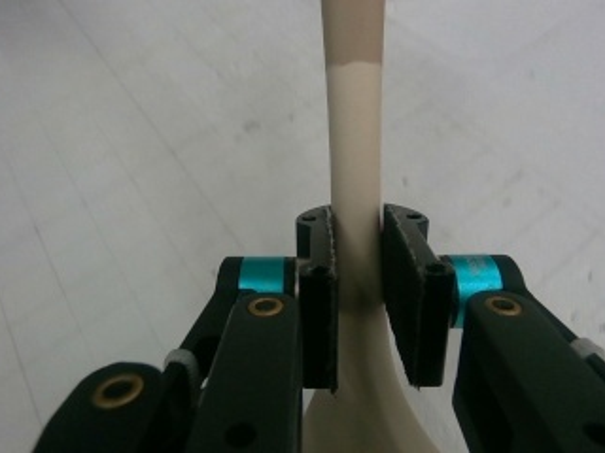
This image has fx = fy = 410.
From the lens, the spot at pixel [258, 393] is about 0.051 m away.
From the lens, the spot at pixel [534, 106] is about 0.200 m away.
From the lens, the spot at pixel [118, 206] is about 0.194 m away.
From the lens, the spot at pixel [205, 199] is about 0.191 m away.
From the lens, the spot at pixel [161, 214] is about 0.190 m away.
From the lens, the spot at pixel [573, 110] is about 0.196 m away.
